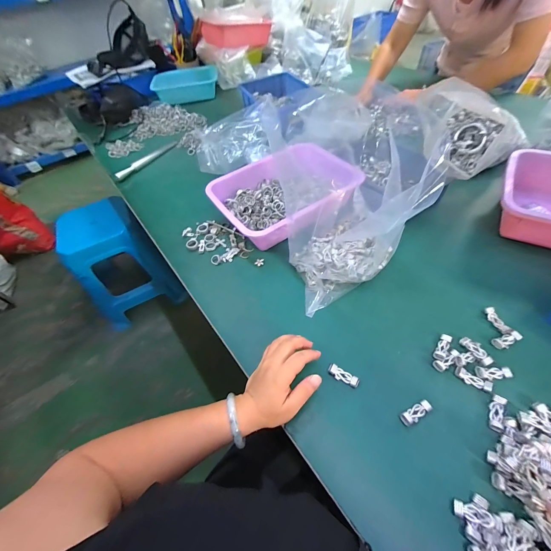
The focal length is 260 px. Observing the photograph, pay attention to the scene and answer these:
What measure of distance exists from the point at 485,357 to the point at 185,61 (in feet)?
4.772

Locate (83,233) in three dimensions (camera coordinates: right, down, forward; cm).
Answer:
(-74.5, -16.5, 102.4)

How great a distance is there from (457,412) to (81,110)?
1442 mm

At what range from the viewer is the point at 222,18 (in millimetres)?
1009

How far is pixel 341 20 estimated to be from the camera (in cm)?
108.3

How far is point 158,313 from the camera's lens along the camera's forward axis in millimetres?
1280

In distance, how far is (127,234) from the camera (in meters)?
1.071

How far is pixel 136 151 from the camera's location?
2.887 ft

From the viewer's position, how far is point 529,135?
66.8 cm

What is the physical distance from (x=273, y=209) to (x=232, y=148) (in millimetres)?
281

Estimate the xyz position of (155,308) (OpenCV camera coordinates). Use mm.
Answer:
(-581, 162, 1275)

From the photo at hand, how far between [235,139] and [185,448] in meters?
0.737

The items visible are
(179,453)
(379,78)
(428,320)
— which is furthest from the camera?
(379,78)

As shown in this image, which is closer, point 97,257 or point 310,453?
point 310,453

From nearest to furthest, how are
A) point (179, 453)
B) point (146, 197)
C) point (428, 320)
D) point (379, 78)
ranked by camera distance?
1. point (179, 453)
2. point (428, 320)
3. point (146, 197)
4. point (379, 78)

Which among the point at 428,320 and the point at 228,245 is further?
the point at 228,245

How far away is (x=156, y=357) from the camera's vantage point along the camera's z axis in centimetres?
123.7

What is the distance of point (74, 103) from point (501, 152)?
1407mm

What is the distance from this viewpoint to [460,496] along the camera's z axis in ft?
0.981

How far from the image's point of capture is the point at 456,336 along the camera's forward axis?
41.0 centimetres

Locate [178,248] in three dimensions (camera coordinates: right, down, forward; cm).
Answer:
(-21.2, -5.8, 57.7)

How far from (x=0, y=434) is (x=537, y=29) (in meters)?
2.155
